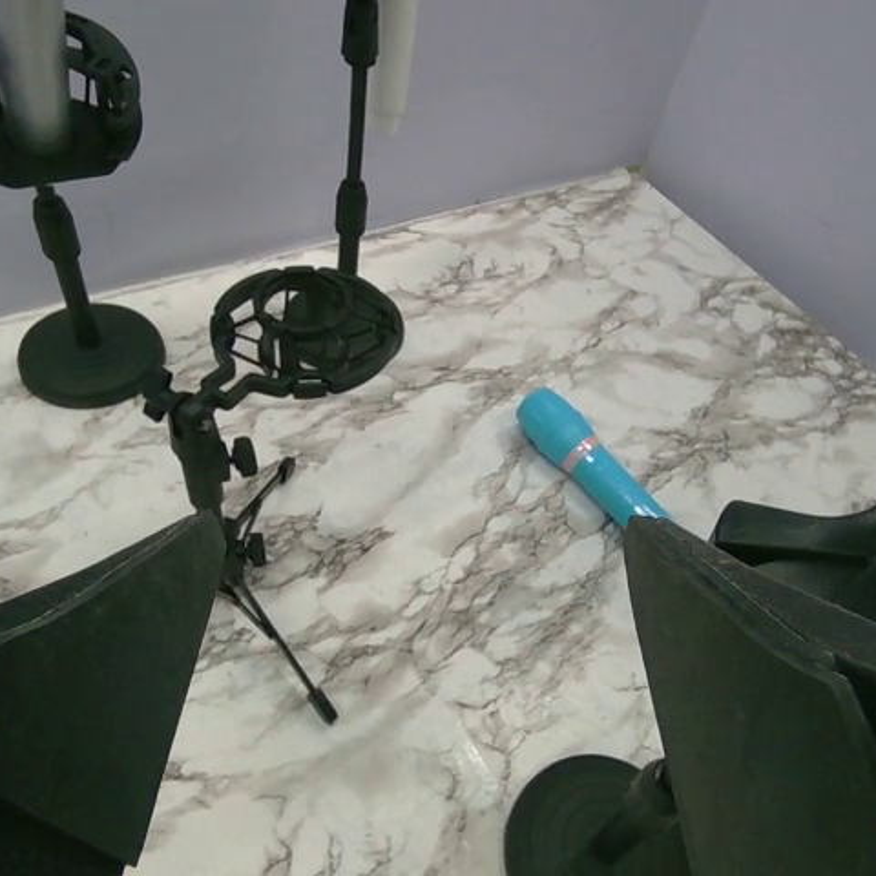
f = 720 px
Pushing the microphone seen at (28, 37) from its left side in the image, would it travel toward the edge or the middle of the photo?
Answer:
the middle
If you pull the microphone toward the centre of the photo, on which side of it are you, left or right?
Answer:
right
